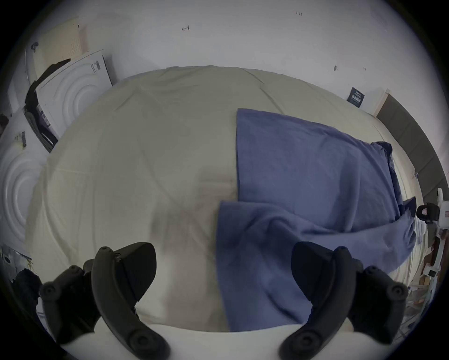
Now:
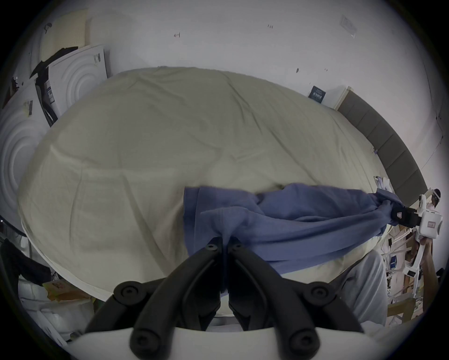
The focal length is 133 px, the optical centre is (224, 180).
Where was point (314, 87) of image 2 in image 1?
[353, 89]
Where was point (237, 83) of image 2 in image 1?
[274, 88]
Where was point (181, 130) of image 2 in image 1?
[187, 233]
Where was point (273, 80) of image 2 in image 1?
[308, 80]
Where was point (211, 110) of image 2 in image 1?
[246, 161]
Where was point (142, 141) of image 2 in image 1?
hidden
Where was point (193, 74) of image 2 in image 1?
[211, 75]
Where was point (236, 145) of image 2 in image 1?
hidden
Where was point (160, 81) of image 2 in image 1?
[162, 91]
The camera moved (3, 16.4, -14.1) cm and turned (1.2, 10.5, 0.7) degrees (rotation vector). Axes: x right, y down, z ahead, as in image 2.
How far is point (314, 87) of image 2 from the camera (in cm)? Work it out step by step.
Match in image 1: (353, 89)
Lens distortion: too large to triangulate
Estimated depth ≈ 84.4 cm
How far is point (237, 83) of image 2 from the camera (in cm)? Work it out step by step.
Match in image 1: (274, 88)
Lens distortion: too large to triangulate
Estimated depth ≈ 52.9 cm
